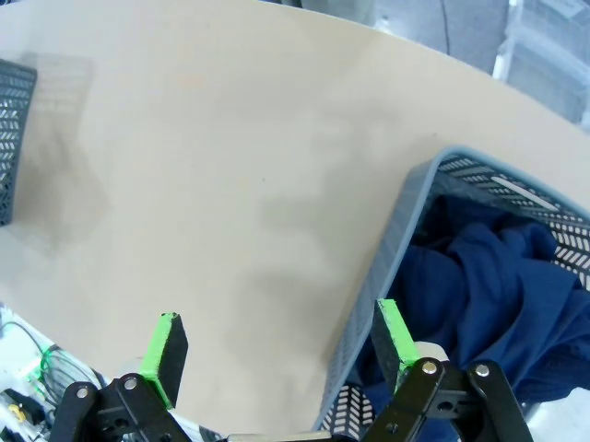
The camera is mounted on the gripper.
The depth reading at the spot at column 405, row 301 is 27 centimeters.
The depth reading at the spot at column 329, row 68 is 34 centimeters.
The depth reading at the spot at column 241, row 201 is 38 centimeters.
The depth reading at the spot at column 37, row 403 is 68 centimeters.
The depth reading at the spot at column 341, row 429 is 31 centimeters.
